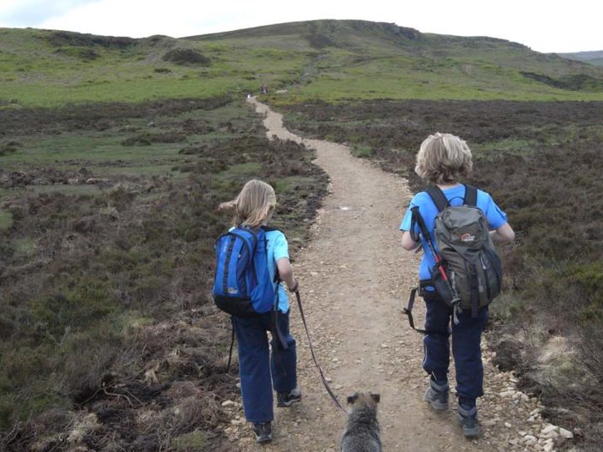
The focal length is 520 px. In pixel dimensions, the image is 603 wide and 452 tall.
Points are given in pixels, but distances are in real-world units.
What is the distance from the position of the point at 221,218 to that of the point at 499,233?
382 inches

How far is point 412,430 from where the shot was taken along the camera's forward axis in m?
4.68

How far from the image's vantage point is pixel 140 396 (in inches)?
226

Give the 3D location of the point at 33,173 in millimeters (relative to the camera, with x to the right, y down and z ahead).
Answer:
(-10561, -2063, 21542)

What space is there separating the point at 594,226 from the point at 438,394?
6934 mm

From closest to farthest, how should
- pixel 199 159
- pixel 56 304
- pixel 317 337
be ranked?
1. pixel 317 337
2. pixel 56 304
3. pixel 199 159

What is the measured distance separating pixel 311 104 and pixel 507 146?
2924 centimetres

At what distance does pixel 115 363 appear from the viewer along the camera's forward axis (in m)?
6.27

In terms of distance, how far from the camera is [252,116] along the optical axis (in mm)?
42323

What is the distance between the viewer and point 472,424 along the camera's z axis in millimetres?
4447

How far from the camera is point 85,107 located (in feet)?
163

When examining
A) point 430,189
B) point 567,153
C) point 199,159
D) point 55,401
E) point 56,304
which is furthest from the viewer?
point 199,159

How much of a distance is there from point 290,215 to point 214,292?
897cm

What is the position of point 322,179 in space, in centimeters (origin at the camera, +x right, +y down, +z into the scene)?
(73, -158, 1786)

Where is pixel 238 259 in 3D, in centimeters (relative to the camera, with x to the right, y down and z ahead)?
(-49, 27, 418)

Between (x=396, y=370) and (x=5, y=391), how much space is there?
427cm

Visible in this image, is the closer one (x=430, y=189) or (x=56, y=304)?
(x=430, y=189)

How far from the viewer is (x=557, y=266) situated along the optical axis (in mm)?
8278

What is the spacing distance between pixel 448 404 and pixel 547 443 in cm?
93

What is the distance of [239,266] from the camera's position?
418 centimetres

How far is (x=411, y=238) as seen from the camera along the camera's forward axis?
4.14 metres

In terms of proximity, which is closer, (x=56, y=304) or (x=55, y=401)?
(x=55, y=401)

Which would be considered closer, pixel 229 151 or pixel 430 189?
pixel 430 189
